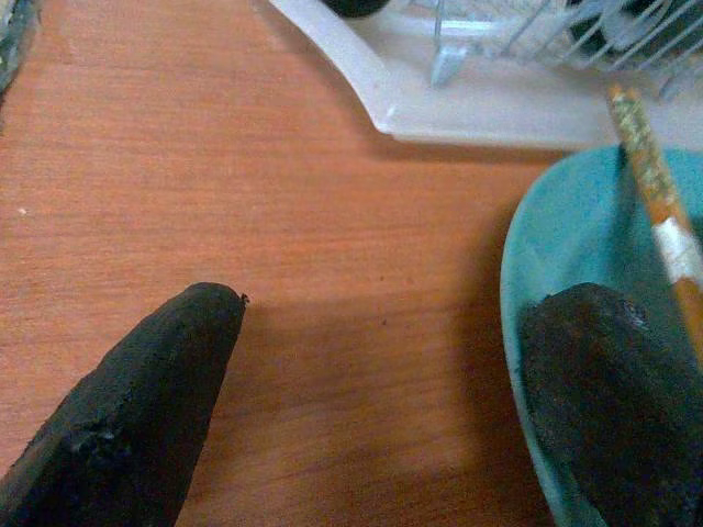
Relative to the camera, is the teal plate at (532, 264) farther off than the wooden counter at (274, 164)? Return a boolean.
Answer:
False
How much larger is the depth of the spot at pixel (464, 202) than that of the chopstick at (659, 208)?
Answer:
3.6 cm
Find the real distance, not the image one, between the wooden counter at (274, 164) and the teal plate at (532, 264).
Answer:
9.1 cm
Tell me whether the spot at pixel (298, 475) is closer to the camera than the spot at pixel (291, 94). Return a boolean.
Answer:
True
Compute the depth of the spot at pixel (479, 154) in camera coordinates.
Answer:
17.8 cm
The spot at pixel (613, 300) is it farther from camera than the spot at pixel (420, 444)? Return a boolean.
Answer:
False
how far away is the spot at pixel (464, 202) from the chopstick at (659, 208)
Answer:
5.8 cm
